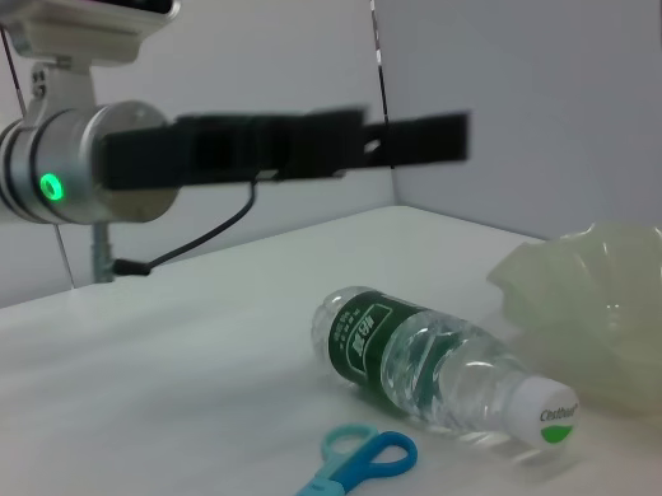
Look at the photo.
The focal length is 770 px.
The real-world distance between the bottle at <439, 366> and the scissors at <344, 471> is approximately 0.073 m.
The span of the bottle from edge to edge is 0.057 m.
